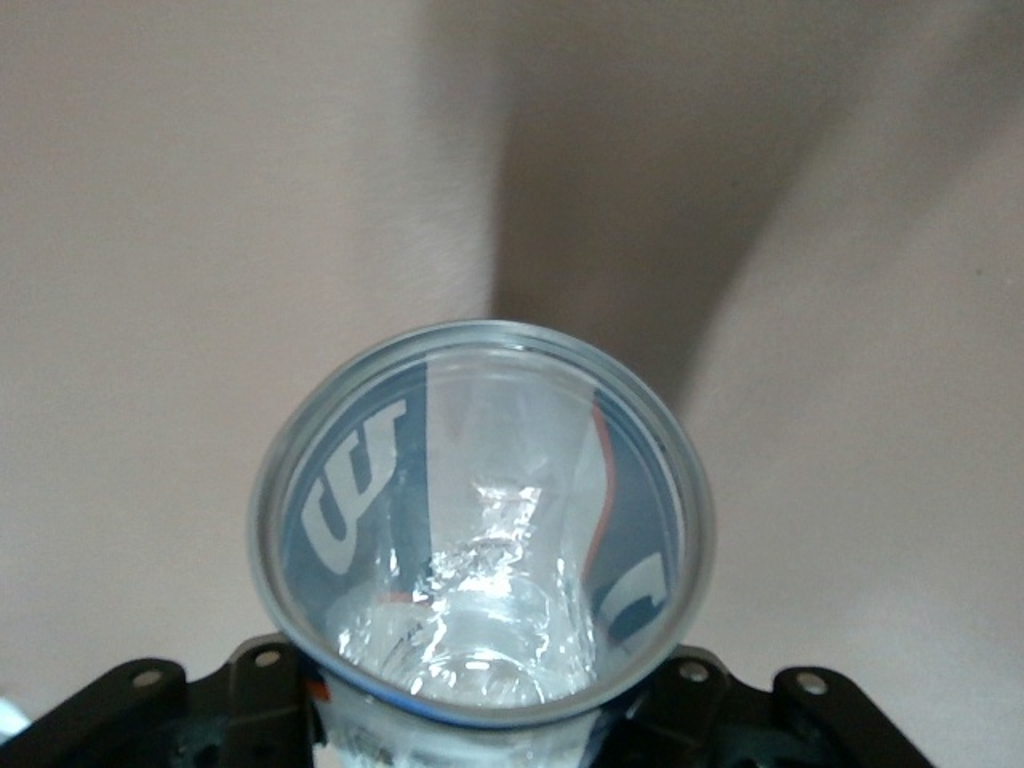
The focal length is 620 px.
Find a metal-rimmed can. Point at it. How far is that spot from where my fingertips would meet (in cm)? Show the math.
Where the fingertips would meet: at (478, 625), depth ≈ 16.4 cm
Metal-rimmed can: at (482, 527), depth ≈ 16.6 cm
Forward = object depth - fingertip depth = 16.6 - 16.4 = 0.2 cm
Right of the fingertips ≈ 0.1 cm
Down from the fingertips ≈ -2.6 cm
Total distance = √(forward² + right² + down²) = √(0.2² + 0.1² + (-2.6)²) = 2.6 cm
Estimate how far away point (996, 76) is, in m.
0.14
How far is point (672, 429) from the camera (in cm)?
13.5
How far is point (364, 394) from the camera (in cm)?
13.7
